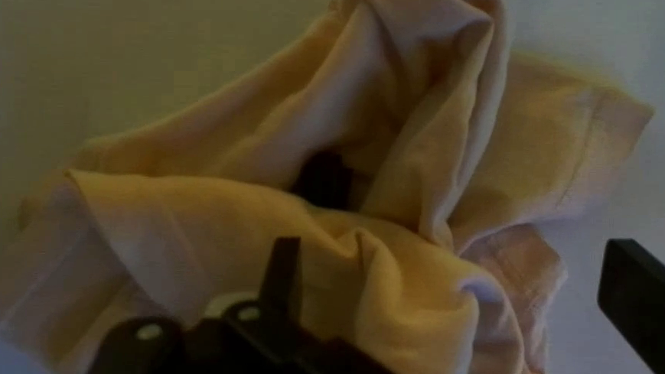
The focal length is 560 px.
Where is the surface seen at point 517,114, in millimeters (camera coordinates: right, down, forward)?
(74, -29, 221)

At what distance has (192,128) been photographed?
0.650 feet

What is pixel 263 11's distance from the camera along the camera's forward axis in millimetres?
225

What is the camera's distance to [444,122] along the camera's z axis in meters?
0.186

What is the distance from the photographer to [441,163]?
18.6 cm

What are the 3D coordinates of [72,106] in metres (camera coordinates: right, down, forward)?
(-0.101, -0.031, 0.220)

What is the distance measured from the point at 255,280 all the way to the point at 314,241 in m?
0.022

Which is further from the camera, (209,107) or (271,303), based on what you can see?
(209,107)

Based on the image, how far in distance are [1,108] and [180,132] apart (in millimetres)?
78

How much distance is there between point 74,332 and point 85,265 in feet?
0.080

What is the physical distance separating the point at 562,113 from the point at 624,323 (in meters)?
0.099

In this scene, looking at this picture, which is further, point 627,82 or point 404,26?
point 627,82

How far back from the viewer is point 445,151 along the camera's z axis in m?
0.186

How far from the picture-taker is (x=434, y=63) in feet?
0.635

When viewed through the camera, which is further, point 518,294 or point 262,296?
point 518,294

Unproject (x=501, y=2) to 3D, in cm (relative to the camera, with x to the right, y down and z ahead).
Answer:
(5.6, -6.1, 18.4)

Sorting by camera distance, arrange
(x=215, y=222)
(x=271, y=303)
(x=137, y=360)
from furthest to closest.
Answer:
(x=215, y=222) → (x=271, y=303) → (x=137, y=360)

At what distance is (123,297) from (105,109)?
75mm

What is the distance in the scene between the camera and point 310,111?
19.3 cm

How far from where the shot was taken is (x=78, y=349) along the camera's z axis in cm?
19.3

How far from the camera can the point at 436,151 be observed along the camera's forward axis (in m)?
0.187

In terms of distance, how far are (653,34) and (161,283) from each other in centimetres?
21.6

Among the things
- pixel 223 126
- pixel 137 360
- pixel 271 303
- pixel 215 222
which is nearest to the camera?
pixel 137 360
